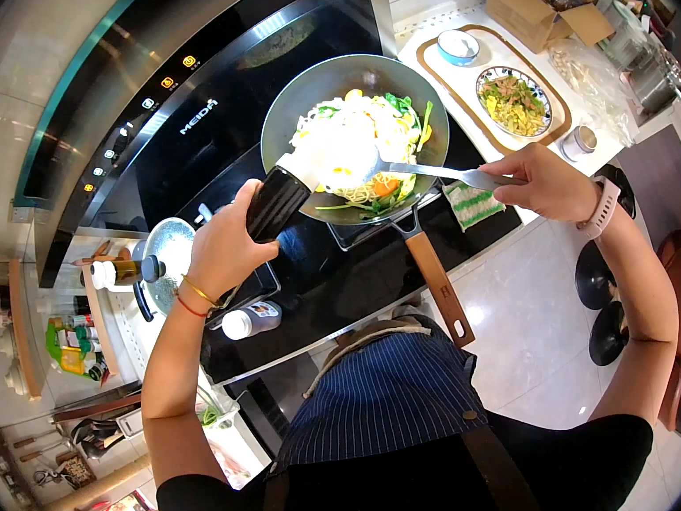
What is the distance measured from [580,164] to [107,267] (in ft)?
4.11

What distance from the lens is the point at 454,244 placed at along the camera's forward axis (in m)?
0.76

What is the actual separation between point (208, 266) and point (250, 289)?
0.34 metres

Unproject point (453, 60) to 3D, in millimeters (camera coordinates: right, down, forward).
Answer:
(271, -462, 483)

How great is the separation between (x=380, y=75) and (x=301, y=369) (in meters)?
1.28

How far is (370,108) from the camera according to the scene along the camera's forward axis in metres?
0.46

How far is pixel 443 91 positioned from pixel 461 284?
36.61 inches

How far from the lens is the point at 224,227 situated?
27.5 cm

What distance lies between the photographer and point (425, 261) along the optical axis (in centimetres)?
37.1

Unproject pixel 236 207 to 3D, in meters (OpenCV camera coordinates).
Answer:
(-0.118, -0.054, 0.290)

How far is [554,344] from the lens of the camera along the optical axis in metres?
1.03

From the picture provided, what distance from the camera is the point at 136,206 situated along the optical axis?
703 mm

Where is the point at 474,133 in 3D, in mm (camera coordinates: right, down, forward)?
(295, -266, 503)

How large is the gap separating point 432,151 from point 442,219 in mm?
379

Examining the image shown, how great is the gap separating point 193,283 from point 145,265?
26.7 centimetres

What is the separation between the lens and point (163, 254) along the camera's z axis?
45.9cm

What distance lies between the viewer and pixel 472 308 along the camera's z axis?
1.21 metres

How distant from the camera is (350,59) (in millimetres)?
416
